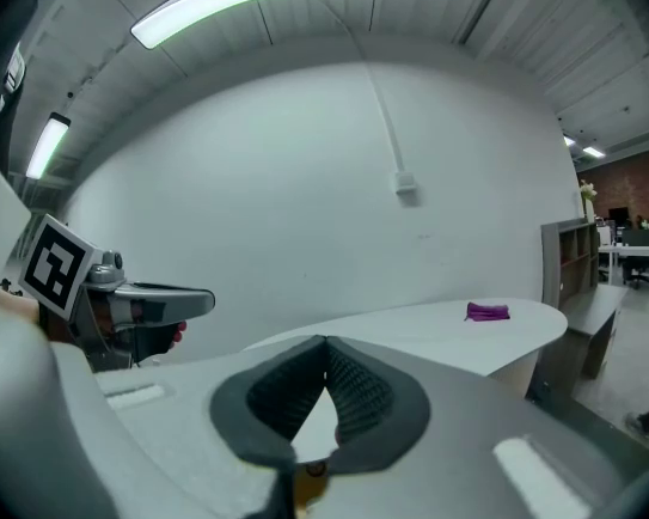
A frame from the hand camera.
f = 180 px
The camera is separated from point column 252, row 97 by 0.814 meters.
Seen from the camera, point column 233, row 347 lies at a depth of 0.907 meters.
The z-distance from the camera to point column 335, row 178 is 0.820 meters.
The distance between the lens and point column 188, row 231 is 0.887 meters.
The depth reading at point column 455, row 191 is 0.782 meters.
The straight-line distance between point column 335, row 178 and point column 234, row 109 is 0.798 meters.
